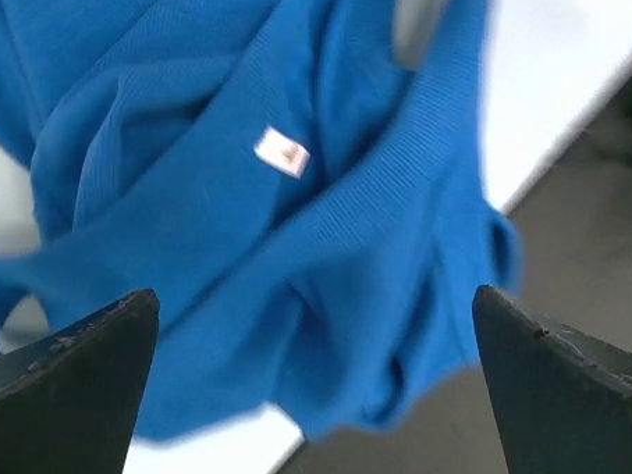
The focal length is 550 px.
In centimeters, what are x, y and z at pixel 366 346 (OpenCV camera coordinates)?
(1.9, 4.2, 20.7)

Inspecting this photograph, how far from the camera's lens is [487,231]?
0.764 ft

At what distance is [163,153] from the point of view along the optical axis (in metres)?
0.178

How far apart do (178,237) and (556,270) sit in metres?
0.184

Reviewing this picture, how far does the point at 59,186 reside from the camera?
18.9 centimetres

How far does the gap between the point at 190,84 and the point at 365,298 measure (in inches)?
3.86

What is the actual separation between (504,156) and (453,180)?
0.054 meters

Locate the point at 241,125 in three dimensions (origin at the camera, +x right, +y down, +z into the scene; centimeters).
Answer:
(-2.5, -3.8, 18.5)

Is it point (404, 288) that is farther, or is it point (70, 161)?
point (404, 288)

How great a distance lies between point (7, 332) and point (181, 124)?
0.123m

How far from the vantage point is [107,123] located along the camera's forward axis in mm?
166

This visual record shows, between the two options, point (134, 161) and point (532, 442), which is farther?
point (134, 161)

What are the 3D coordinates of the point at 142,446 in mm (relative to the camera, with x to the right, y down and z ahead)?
(-78, 95, 245)

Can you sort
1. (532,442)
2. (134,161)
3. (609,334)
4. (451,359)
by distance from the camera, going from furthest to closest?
(609,334)
(451,359)
(134,161)
(532,442)

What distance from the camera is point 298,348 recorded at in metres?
0.212

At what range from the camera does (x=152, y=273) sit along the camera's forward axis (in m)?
0.183

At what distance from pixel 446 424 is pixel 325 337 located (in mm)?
98

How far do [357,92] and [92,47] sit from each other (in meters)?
0.097

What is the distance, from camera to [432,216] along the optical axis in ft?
0.704

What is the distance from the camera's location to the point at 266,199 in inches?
7.65

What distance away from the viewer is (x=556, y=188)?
0.851 feet

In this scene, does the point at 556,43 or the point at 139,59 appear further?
the point at 556,43

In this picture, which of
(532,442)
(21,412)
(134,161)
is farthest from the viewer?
(134,161)
